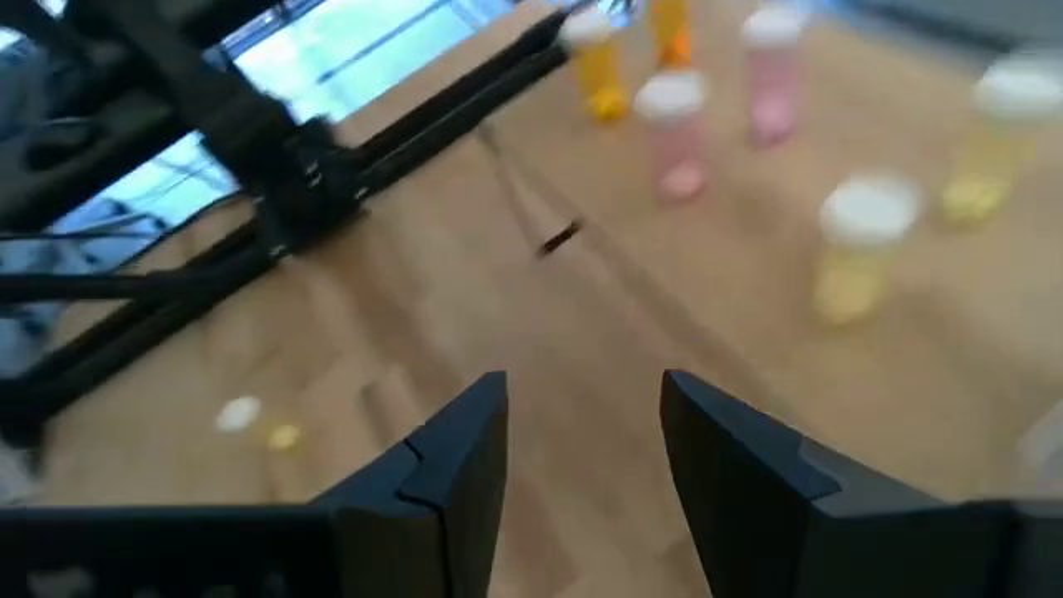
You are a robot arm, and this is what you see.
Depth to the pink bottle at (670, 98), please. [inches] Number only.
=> 9.2
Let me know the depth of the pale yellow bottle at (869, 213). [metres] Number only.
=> 0.176
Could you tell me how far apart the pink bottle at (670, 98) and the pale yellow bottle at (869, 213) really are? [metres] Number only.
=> 0.098
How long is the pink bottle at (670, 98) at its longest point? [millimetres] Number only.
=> 65
